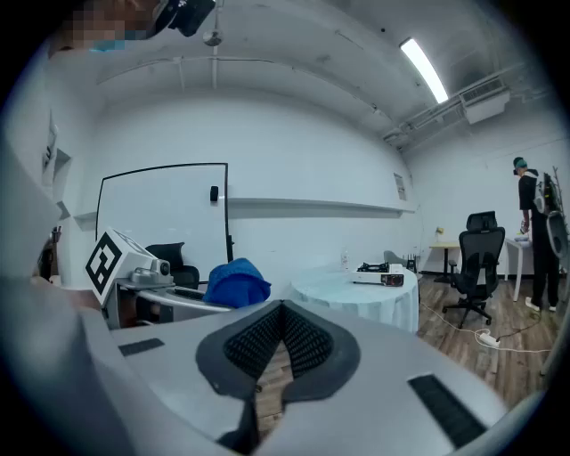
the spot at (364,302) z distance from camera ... 21.9 inches
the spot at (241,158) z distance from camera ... 44.3 inches
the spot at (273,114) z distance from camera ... 50.7 inches
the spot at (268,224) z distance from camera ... 52.2 inches
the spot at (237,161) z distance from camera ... 43.6 inches
